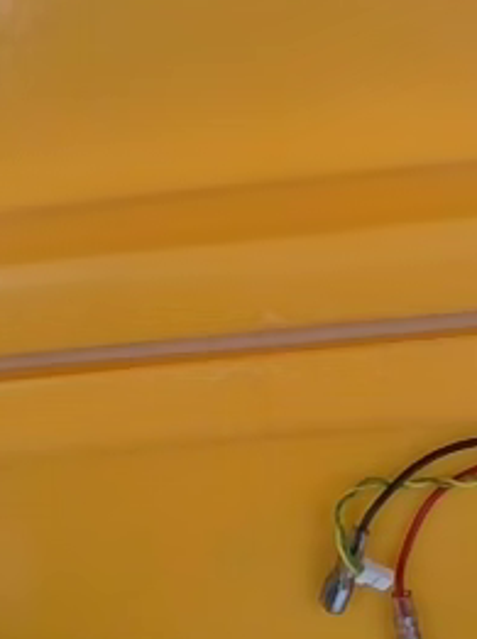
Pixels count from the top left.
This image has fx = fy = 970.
Prompt: From the spot at 363,383, how far is the spot at 299,449 (cm)? No need to be exact.
Response: 7

Prompt: What is the distance between the camera and the spot at 363,383 (cm)? No need to be exact.
Response: 16

Prompt: depth of the spot at 289,157
(in cm) No need to be exact.
Response: 22

Prompt: I'm trying to tell which is farther from the camera, the spot at 108,370 or the spot at 321,517.
Response: spot at 321,517

Prompt: How far from the camera would you say the spot at 184,72 is (cm)? No need to be exact.
Response: 22

Prompt: How far does the spot at 321,517 sit from the spot at 108,370 (cm)? No need to be exact.
Response: 9

Prompt: Next, the distance between the spot at 79,91 and the spot at 184,72. (in cm) No need to be exact.
Response: 2

